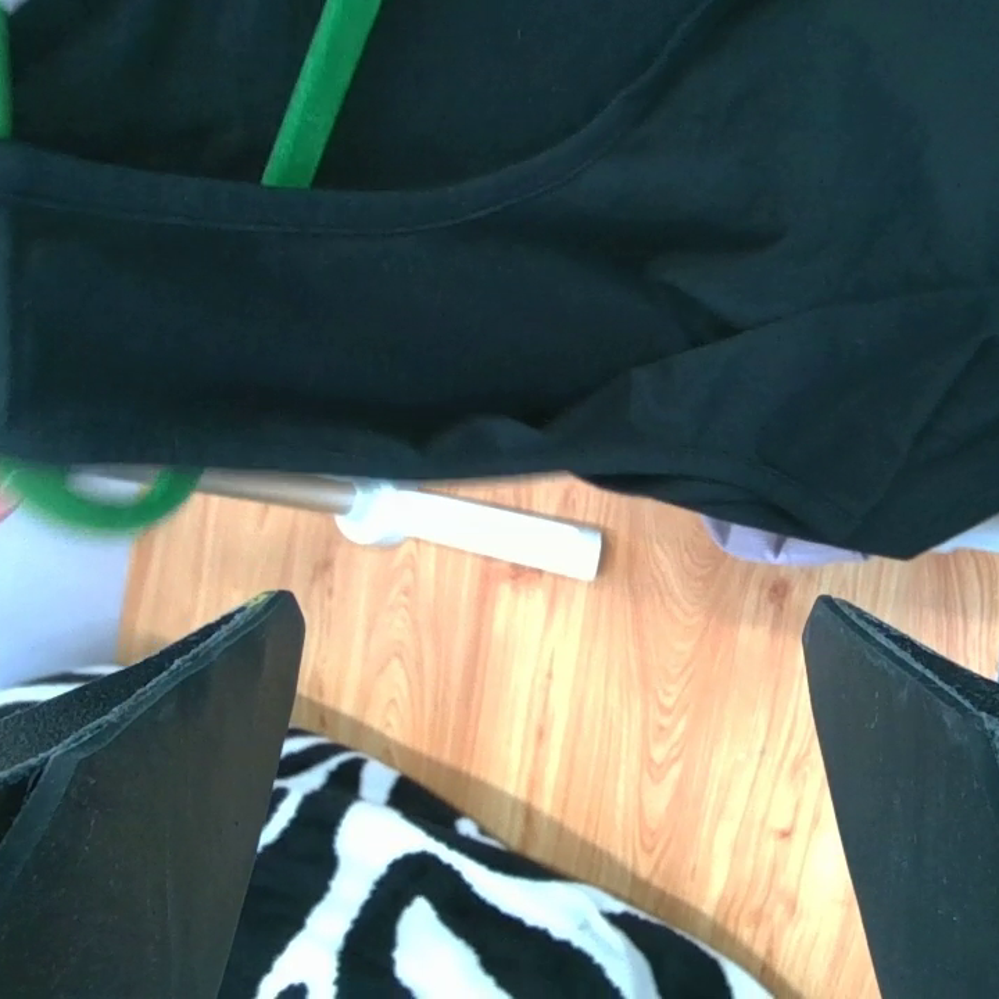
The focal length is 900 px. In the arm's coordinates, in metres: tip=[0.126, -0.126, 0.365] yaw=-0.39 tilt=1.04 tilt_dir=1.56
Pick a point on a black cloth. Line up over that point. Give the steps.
Black cloth: pixel (595, 271)
Spot straight below the gripper: (937, 583)
Error right in the picture ~ -0.052 m
Error up in the picture ~ 0.097 m
Picture right, in the arm's axes = (cos(yaw), sin(yaw)) = (cos(-0.39), sin(-0.39)) = (0.925, -0.380)
Picture up, in the arm's axes = (-sin(yaw), cos(yaw)) = (0.380, 0.925)
Move = error right * picture right + error up * picture up = -0.052 * (0.925, -0.380) + 0.097 * (0.380, 0.925) = (-0.011, 0.109) m
New position = tip + move = (0.126, -0.126) + (-0.011, 0.109) = (0.115, -0.017) m
Distance to move = sqrt((-0.011)**2 + 0.109**2) = 0.110 m
Lined up already (within 0.02 m)? 0.110 >= 0.02, so no
